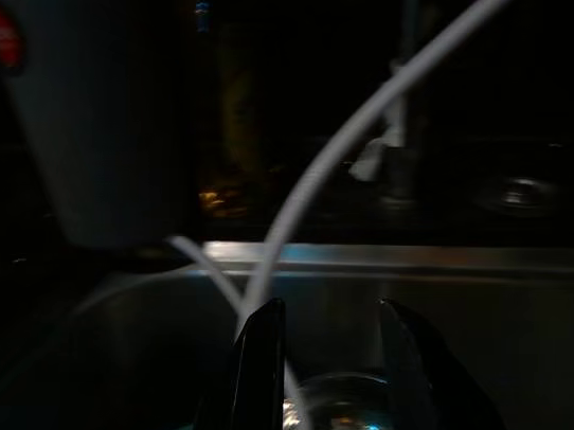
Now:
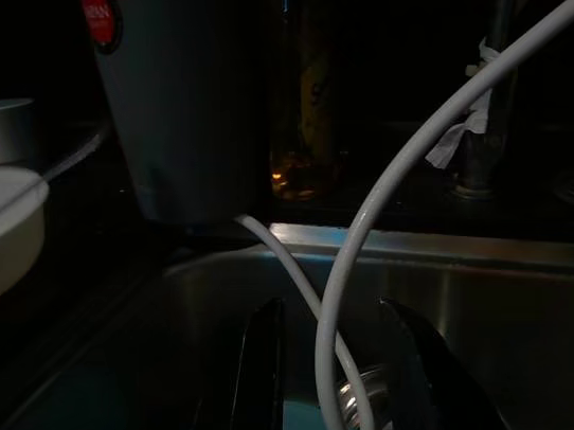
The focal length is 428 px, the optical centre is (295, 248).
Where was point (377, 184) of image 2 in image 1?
[293, 199]
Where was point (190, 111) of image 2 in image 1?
[109, 133]
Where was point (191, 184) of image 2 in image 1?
[116, 207]
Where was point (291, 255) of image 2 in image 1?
[223, 273]
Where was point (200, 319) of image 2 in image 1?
[133, 344]
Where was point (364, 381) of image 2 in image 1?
[303, 395]
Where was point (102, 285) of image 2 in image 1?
[20, 316]
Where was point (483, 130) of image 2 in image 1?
[398, 143]
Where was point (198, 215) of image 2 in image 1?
[126, 238]
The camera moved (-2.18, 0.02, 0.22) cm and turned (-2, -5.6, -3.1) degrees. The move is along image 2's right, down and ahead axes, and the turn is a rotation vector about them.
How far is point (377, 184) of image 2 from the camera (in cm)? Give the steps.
In image 1: (293, 199)
Lens distortion: small
Without the rotation = (293, 199) rotated by (2, 5.6, 3.1) degrees = (338, 185)
Disparity in x = 338 - 377 = -39 px
Pixels from centre = 338 - 295 = 43 px
Depth = (focal length × move right - pixels from centre × move ahead) / disparity = (428 × (-2.18) - 43 × 0.22) / (-39) = (-933.04 - 9.46) / (-39) = -942.5 / (-39) = 24.2 cm
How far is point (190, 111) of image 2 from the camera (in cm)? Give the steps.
In image 1: (109, 133)
Lens distortion: small
Without the rotation = (109, 133) rotated by (2, 5.6, 3.1) degrees = (162, 113)
Disparity in x = 162 - 190 = -28 px
Pixels from centre = 162 - 295 = -133 px
Depth = (focal length × move right - pixels from centre × move ahead) / disparity = (428 × (-2.18) - (-133) × 0.22) / (-28) = (-933.04 - (-29.26)) / (-28) = -903.78 / (-28) = 32.3 cm
